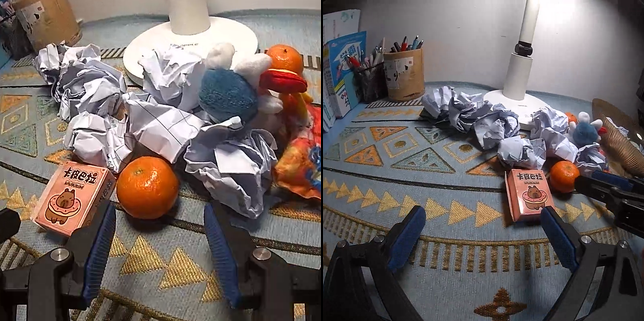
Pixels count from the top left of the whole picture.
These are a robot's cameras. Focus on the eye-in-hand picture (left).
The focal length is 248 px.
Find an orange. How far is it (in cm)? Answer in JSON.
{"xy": [147, 186], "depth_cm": 14.4}
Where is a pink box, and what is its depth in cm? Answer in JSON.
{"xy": [74, 198], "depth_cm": 16.1}
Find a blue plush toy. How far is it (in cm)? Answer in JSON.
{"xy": [229, 94], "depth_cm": 12.8}
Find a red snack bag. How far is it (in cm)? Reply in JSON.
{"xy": [311, 164], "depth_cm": 12.8}
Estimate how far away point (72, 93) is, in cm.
20.9
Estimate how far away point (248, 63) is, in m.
0.120
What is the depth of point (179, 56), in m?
0.169
